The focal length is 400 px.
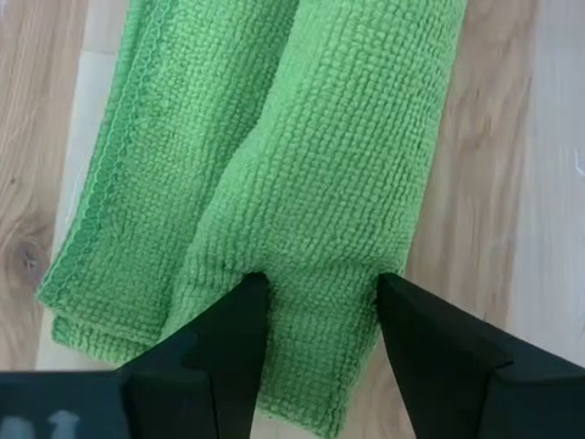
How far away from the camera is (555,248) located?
107mm

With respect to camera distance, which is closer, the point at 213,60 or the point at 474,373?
the point at 474,373

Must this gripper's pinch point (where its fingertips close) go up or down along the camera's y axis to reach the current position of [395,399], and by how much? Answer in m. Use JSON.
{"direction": "down", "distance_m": 0.034}

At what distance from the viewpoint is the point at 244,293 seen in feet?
0.301

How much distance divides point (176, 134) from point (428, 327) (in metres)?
0.087

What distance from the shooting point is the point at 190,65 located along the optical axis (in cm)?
11.6

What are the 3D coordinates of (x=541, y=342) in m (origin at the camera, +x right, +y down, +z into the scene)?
(0.068, 0.034, 0.108)

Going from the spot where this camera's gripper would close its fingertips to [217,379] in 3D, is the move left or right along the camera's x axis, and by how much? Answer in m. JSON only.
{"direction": "left", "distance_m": 0.019}

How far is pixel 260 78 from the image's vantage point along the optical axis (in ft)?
0.385

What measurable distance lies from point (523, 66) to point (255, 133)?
74 mm

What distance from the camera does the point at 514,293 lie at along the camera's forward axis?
0.108 meters

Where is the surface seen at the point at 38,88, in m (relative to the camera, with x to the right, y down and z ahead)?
(-0.080, -0.041, 0.122)

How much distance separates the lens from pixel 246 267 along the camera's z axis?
0.104 m

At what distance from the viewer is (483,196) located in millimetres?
108

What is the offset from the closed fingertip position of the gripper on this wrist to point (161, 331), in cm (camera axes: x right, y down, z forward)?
(-4.6, 1.3, 0.5)

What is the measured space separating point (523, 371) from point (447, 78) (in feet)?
0.252

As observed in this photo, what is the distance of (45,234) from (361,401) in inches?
4.37

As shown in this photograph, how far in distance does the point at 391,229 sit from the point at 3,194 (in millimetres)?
120

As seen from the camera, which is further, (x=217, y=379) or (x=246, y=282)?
(x=246, y=282)

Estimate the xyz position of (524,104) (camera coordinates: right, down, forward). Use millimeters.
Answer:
(62, -31, 107)

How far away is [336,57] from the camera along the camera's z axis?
0.098 metres

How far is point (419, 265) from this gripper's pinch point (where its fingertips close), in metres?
0.029

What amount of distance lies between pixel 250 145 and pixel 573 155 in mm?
86

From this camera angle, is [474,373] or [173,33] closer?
[474,373]

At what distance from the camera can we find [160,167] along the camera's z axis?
0.389ft
